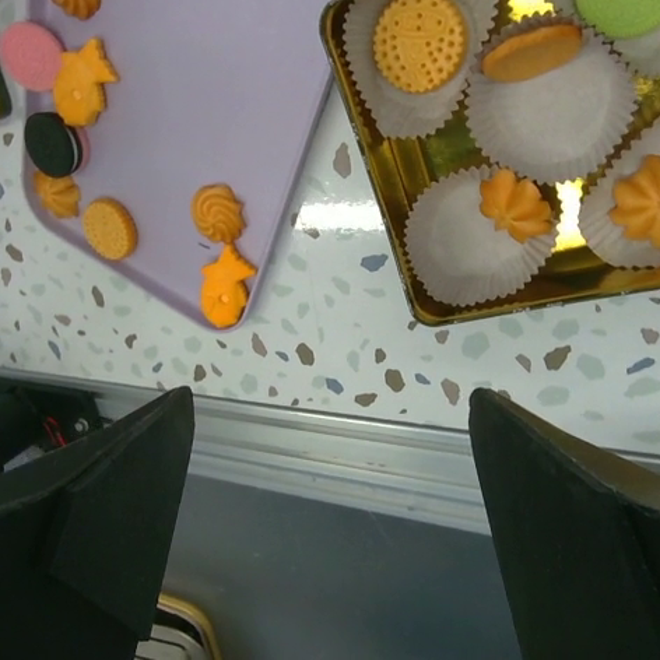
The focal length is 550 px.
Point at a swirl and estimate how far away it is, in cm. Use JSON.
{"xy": [217, 211], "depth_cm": 37.2}
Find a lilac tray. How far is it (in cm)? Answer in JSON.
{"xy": [223, 69], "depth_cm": 33.9}
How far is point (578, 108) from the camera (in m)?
0.27
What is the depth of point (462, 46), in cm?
26.7
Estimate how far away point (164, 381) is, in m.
0.49
